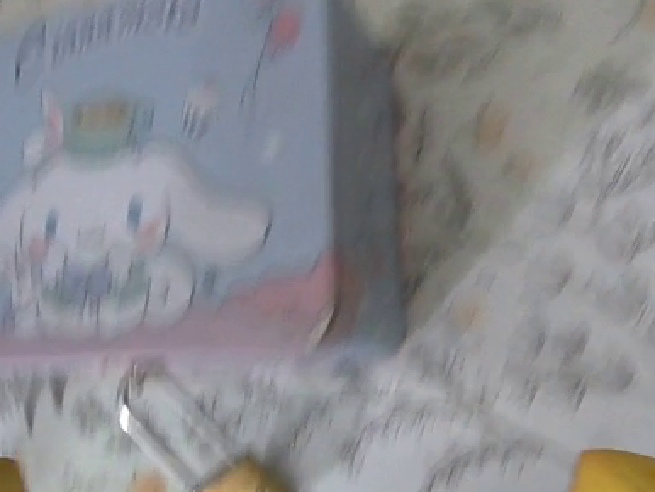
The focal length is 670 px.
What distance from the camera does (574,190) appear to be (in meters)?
0.228

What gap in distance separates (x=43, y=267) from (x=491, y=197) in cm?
15.6

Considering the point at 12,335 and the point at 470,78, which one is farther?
the point at 470,78

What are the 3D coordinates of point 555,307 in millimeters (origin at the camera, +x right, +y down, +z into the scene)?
(75, 20, 223)

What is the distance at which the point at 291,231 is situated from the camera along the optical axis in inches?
7.14

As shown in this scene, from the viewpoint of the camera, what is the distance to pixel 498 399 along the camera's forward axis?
0.223 m

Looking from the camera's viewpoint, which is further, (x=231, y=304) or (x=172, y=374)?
(x=172, y=374)

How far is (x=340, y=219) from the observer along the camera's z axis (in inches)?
7.09

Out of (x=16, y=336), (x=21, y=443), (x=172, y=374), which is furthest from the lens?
(x=21, y=443)

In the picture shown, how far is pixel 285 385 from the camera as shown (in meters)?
0.253

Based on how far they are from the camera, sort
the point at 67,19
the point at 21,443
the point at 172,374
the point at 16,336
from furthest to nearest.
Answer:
the point at 21,443 > the point at 172,374 > the point at 67,19 > the point at 16,336

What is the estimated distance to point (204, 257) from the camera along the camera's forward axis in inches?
7.52

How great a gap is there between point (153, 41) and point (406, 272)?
0.119 metres

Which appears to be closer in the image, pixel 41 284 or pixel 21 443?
pixel 41 284

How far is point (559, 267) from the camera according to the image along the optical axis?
0.737ft

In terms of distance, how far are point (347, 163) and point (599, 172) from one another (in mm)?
93

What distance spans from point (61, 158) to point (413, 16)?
146mm

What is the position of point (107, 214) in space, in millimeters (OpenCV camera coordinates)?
(-70, -10, 208)

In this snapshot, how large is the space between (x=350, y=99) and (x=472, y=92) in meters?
0.068

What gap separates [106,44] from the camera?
0.223 m

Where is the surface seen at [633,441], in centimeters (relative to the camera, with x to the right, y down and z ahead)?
(9.3, 5.9, 20.6)

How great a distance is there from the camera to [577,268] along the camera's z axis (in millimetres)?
222

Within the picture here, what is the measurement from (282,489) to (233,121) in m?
0.133
